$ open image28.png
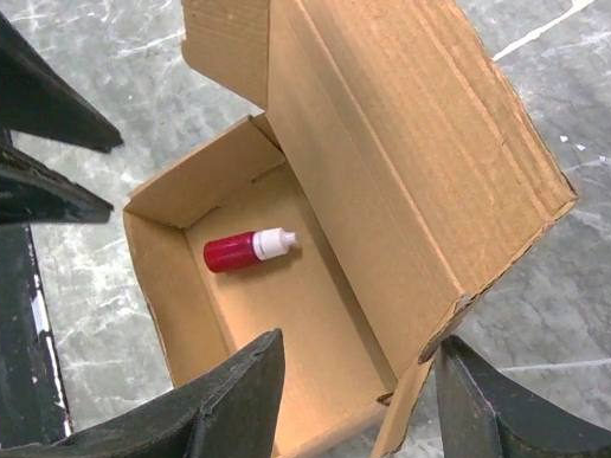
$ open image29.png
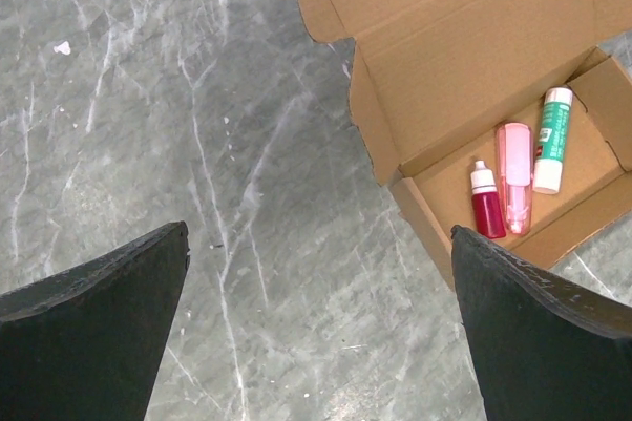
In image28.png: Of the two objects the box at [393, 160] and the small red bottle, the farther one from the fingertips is the small red bottle.
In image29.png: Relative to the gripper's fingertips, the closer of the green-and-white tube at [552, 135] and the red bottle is the red bottle.
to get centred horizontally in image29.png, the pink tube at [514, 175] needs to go left.
